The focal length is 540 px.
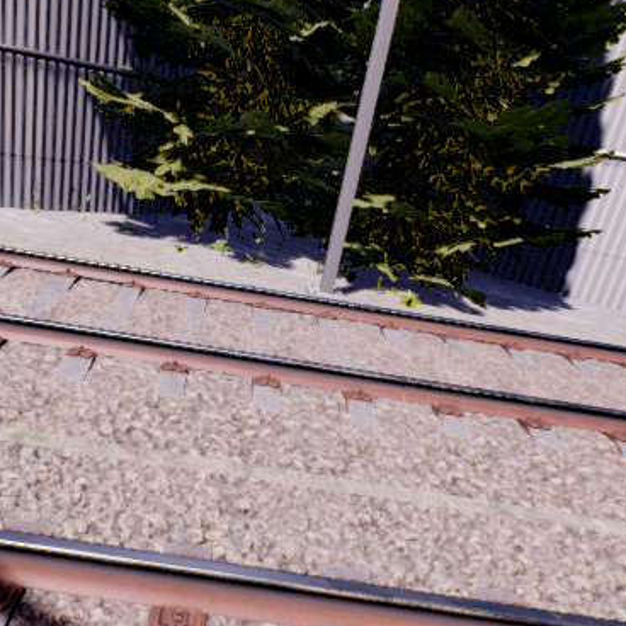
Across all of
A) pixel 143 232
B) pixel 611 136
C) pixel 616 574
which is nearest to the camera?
pixel 616 574

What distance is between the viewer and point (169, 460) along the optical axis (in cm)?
355

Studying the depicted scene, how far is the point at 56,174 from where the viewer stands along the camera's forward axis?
33.7 feet

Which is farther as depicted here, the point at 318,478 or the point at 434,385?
the point at 434,385

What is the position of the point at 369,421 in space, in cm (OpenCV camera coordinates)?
(43, 87, 443)

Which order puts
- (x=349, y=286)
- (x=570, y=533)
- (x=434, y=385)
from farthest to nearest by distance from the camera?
(x=349, y=286)
(x=434, y=385)
(x=570, y=533)

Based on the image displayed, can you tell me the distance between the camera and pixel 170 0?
10.1 m

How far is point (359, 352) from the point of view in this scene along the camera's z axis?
5.87 meters

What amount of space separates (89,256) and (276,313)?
333 cm

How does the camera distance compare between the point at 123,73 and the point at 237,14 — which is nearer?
the point at 237,14

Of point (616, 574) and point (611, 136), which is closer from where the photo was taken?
point (616, 574)

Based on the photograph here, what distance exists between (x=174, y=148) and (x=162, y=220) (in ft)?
7.29

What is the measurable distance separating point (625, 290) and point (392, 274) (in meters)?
5.22

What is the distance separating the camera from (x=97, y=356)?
4376 mm

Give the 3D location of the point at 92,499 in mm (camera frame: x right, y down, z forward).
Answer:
(-1222, 1030, 2836)

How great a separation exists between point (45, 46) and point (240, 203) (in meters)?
4.48

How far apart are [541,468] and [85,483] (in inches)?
133

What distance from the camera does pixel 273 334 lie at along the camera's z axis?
19.2ft

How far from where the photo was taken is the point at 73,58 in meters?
9.81

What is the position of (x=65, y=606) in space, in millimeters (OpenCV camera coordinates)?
(-1044, 1236, 2132)

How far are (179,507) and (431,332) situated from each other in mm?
4738

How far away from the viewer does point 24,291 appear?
5.50 m

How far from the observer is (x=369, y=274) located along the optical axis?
10432 millimetres
